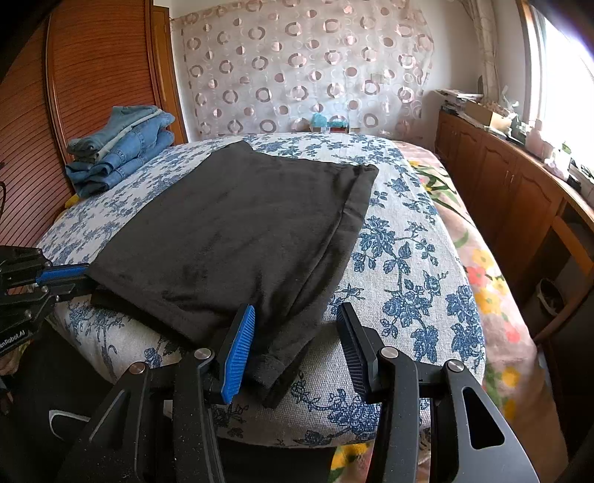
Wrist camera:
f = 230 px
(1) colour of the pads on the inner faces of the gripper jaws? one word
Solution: blue
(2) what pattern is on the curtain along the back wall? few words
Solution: rings and circles
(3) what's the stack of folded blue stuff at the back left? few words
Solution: folded denim clothes
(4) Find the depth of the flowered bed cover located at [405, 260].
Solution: about 16.2 centimeters
